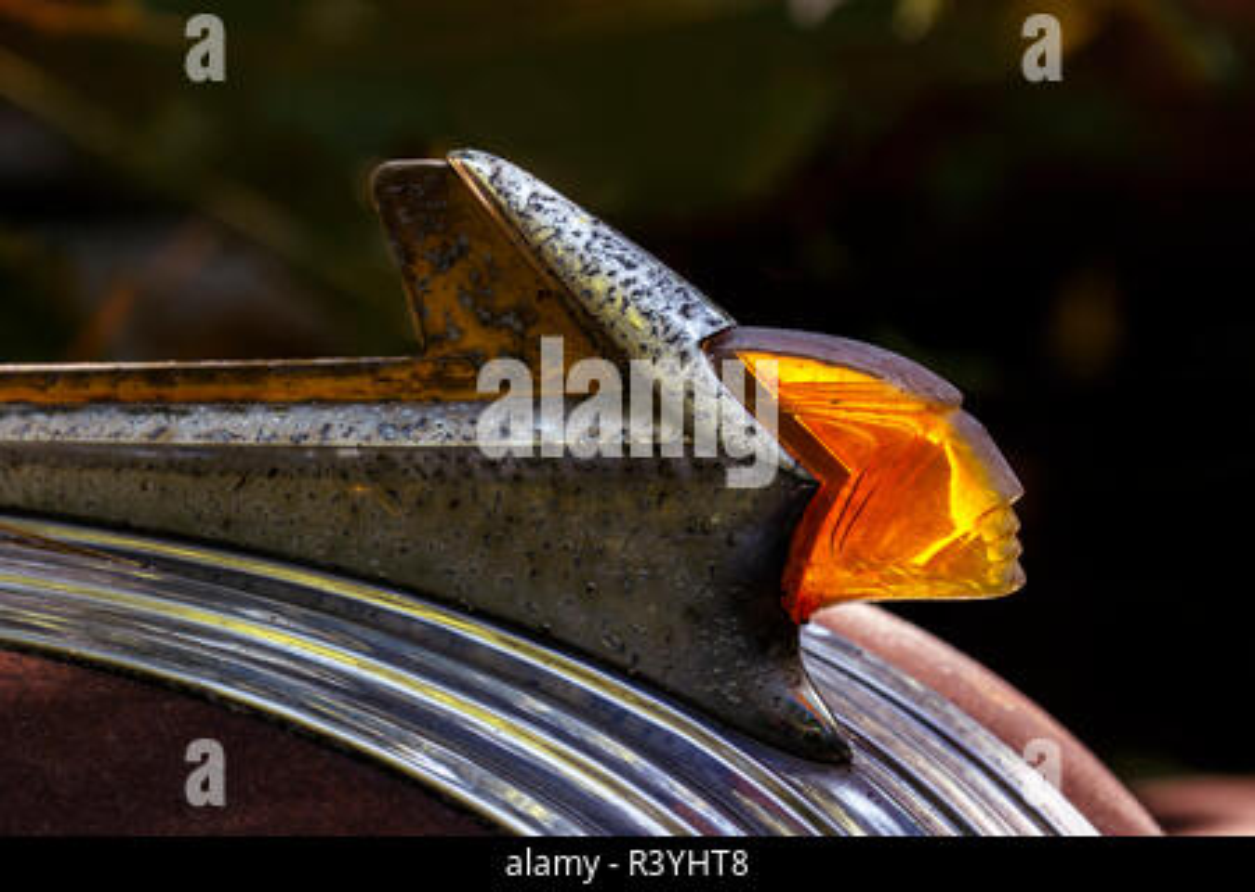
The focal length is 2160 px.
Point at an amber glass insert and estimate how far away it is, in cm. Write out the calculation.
Location: (888, 480)
Endpoints: (799, 355), (966, 595)
Span in pixels = sqrt((966 - 799)^2 + (595 - 355)^2) = 292 px
Physical span ≈ 5.8 cm
Depth = focal length * physical span / span in pixels = 2160 * 5.8 / 292 = 42.9 cm
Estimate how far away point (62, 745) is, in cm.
40.3
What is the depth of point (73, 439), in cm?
45.3
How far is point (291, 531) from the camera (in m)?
0.443
